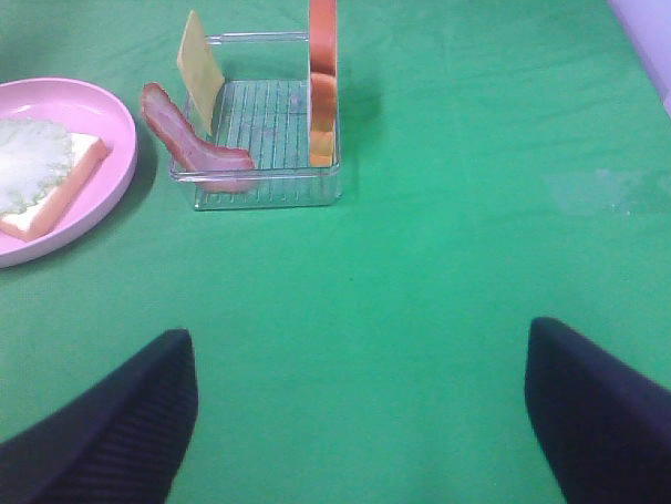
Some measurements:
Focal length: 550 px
With the gripper as reference, the reddish bacon strip at (193, 152) sits to the left.
Centering the tool tip on the bread slice at (38, 220) calls for a sideways translation of 0.236 m left.
The approach depth from the fingertips to the bread slice at (38, 220) is about 0.303 m.
